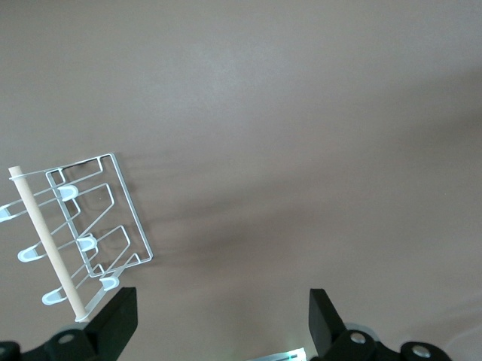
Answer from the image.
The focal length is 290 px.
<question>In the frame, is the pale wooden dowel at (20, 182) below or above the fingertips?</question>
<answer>Above.</answer>
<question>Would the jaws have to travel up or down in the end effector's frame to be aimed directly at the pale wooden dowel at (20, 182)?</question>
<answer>Up.</answer>
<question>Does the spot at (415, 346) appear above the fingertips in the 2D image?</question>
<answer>No.</answer>
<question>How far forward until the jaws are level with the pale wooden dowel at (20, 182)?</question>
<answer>Approx. 22.3 cm.</answer>
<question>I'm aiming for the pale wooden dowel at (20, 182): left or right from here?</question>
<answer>Left.</answer>
